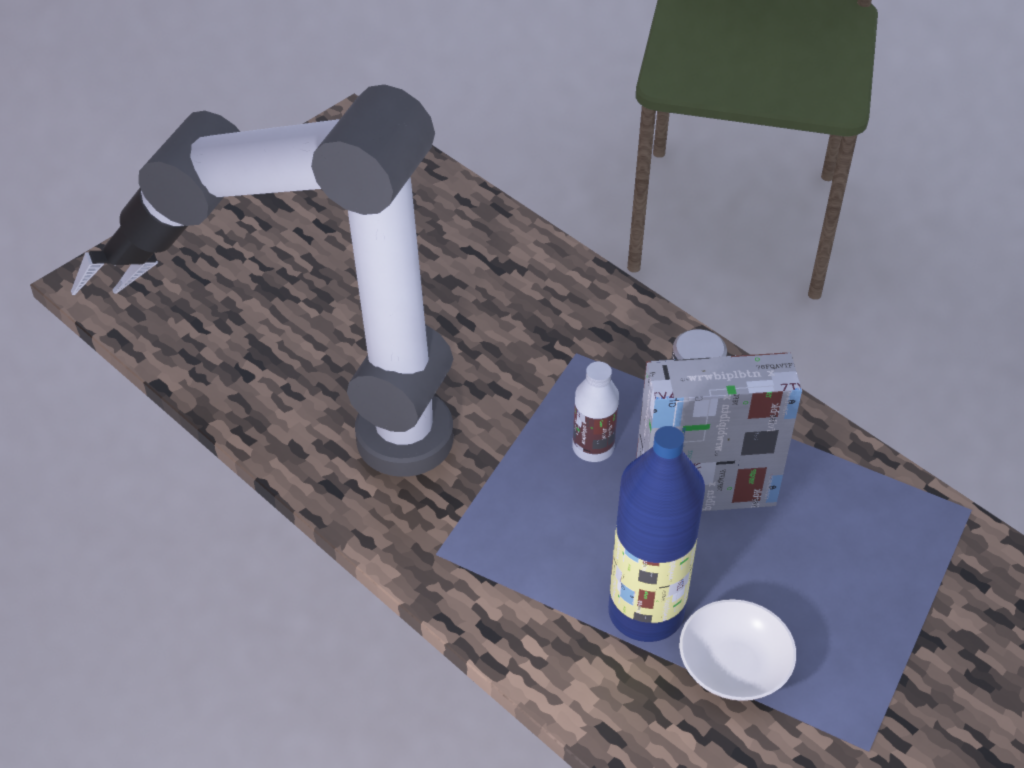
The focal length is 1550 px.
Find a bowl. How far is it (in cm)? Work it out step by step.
Position in the image: (737, 649)
Endpoints: (680, 650), (795, 650)
Size in pixels = 795 - 680 = 115 px
True size ≈ 12.7 cm
Distance = focal length × true size / size in pixels = 1550 × 12.7 / 115 = 171.2 cm
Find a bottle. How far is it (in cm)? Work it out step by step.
Position in the image: (595, 414)
Endpoints: (574, 410), (617, 413)
Size in pixels = √((617 - 574)² + (413 - 410)²) = 43 px
True size ≈ 5.2 cm
Distance = focal length × true size / size in pixels = 1550 × 5.2 / 43 = 187.4 cm
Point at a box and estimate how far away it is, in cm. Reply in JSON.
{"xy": [726, 421], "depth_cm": 175.4}
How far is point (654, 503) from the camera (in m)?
1.58
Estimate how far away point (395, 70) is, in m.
3.71
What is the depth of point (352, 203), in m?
1.60
